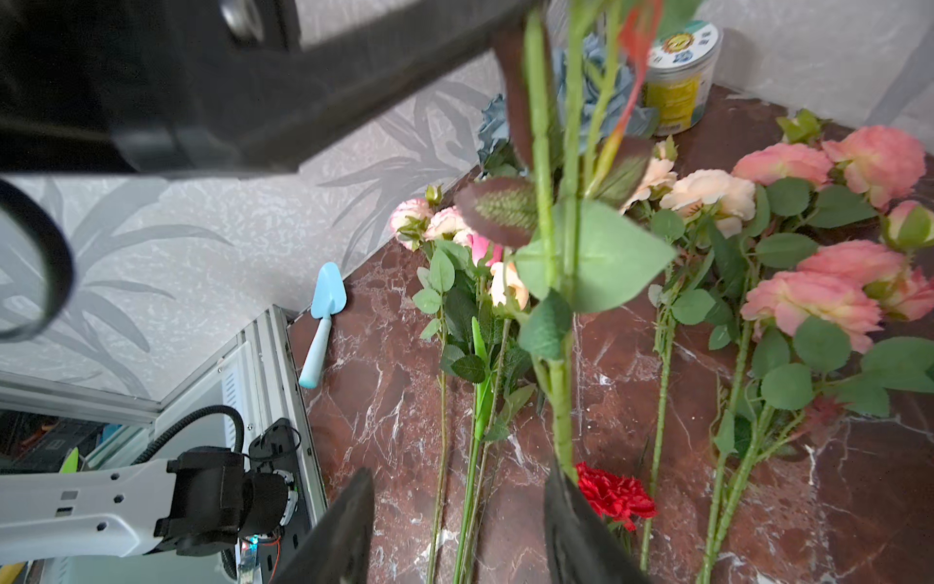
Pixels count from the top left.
Along the tool axis, the pink flower at <799, 295> sits beyond the tool tip by 16.5 cm.
The lateral shift required before the jaws line up with the pink flower at <799, 295> is 26.3 cm right.
